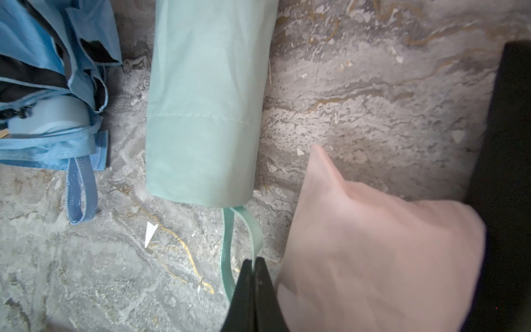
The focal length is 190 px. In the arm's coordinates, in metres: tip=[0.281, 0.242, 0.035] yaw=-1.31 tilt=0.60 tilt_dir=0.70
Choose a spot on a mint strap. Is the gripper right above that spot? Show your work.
Mint strap: pixel (227, 272)
Where the gripper would land: (268, 252)
Offset right in the image ≈ -0.022 m
Offset up in the image ≈ -0.011 m
Image right, in the arm's axes = (cos(yaw), sin(yaw)) = (cos(-1.31), sin(-1.31)) = (0.258, -0.966)
Image up, in the arm's axes = (-sin(yaw), cos(yaw)) = (0.966, 0.258)
Move = offset right * image right + offset up * image up = -0.022 * (0.258, -0.966) + (-0.011) * (0.966, 0.258) = (-0.016, 0.018) m
Target = tip + move = (0.281, 0.242) + (-0.016, 0.018) = (0.265, 0.260) m
Distance to move = sqrt((-0.016)^2 + 0.018^2) = 0.024 m
Lined up (within 0.02 m)? 0.024 >= 0.02, so no
